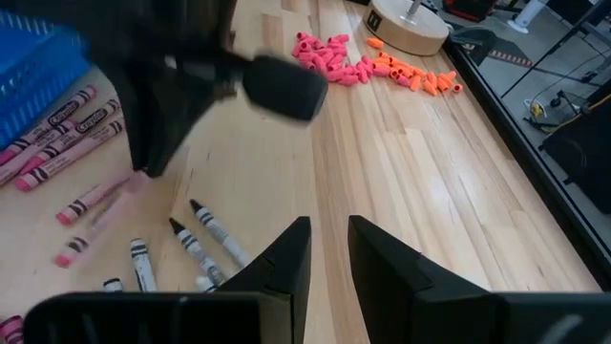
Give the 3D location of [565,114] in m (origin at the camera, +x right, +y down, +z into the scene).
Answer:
(2.048, -0.467, 2.401)

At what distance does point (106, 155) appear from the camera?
0.227 metres

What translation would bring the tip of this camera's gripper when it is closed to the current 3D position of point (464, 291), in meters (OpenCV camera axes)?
(0.019, 0.003, -0.052)

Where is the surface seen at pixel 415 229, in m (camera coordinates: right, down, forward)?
(0.097, 0.048, 0.268)

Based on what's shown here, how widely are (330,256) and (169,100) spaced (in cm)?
15.0

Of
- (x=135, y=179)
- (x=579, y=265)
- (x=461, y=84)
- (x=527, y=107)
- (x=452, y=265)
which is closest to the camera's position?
(x=135, y=179)

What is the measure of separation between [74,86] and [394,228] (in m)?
0.294

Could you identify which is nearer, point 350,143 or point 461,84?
point 350,143

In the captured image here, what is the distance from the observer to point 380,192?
28.4cm

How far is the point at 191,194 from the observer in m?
0.228

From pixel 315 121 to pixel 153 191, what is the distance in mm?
169

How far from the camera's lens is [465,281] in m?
0.062

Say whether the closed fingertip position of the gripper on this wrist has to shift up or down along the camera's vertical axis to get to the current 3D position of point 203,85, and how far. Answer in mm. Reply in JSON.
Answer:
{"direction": "up", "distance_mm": 68}

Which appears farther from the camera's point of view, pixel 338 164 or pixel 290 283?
pixel 338 164

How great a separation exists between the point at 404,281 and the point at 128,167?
22.1cm

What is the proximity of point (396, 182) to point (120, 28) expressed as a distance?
24.9cm

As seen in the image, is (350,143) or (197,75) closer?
(197,75)

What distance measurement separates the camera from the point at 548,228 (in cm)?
31.9

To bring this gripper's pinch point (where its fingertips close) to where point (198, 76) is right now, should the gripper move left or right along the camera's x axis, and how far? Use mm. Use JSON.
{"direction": "left", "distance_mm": 69}

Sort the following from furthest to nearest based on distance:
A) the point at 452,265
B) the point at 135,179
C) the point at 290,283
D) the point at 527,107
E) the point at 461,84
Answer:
1. the point at 527,107
2. the point at 461,84
3. the point at 452,265
4. the point at 135,179
5. the point at 290,283

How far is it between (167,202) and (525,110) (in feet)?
9.011

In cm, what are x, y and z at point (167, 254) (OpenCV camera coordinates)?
(-8.7, 5.1, 19.6)

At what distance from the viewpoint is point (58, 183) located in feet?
0.669

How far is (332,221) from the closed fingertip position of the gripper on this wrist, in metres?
0.142

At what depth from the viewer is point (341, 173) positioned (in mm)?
284

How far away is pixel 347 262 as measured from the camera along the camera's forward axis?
229 millimetres

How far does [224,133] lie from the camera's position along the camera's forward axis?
0.899 ft
